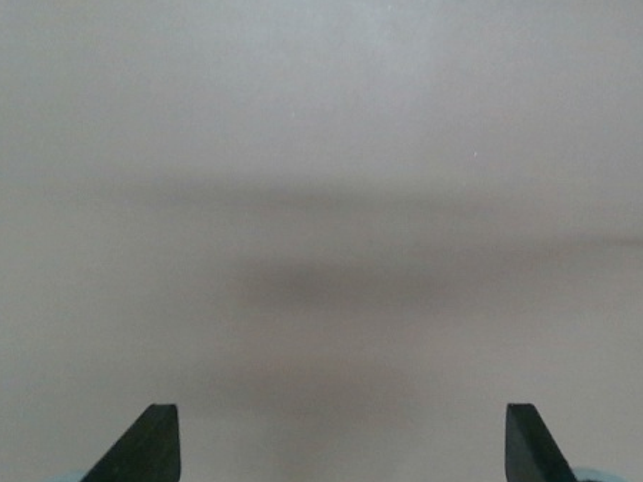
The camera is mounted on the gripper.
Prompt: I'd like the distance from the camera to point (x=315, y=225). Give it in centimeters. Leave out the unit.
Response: 61.1

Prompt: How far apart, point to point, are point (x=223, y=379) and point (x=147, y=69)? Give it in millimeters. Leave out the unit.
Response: 355

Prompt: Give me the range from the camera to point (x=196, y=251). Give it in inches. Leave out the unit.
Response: 24.6

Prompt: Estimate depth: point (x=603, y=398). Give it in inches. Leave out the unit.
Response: 26.0

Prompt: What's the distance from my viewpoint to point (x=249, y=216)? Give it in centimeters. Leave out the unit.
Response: 61.1

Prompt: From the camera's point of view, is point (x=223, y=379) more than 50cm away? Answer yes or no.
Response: yes

